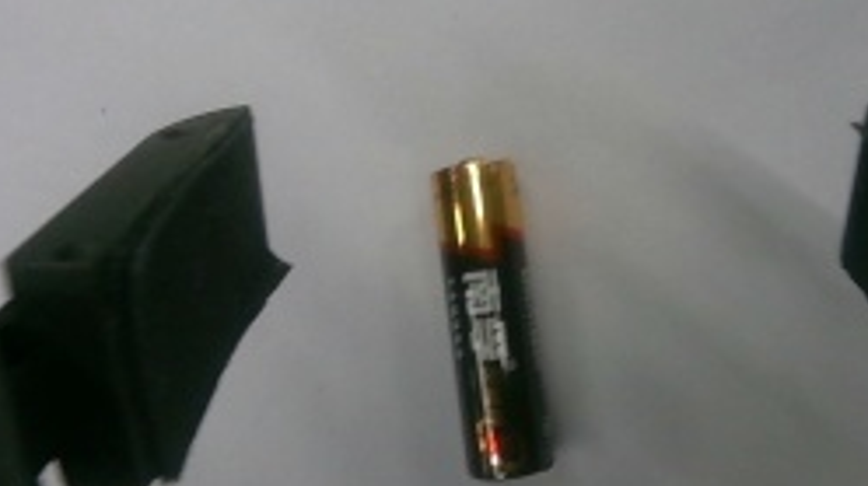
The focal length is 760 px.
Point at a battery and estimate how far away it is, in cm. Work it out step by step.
Pixel: (477, 190)
Edges: (472, 158), (511, 478)
Apparent size = sqrt((511 - 472)^2 + (478 - 158)^2) = 322 px
Actual size ≈ 5.1 cm
Depth = focal length * actual size / apparent size = 760 * 5.1 / 322 = 12.0 cm
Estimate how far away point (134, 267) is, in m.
0.07
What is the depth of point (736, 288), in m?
0.12
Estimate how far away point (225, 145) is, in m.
0.09
